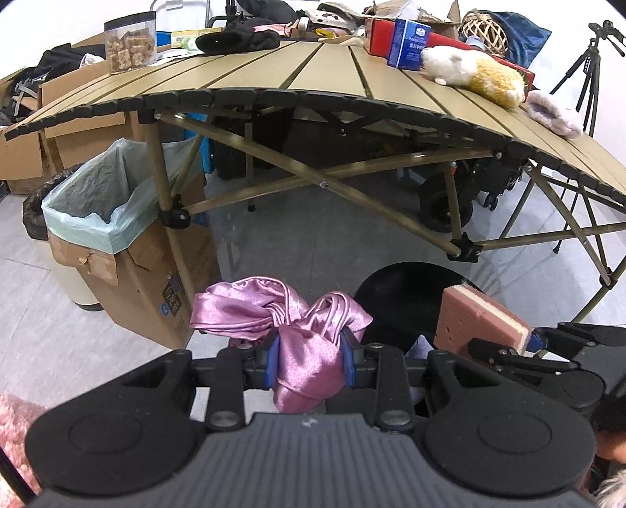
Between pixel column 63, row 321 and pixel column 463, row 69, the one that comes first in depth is pixel column 463, row 69.
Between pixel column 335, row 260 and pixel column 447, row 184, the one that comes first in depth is pixel column 447, row 184.
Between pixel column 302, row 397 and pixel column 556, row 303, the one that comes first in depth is pixel column 302, row 397.
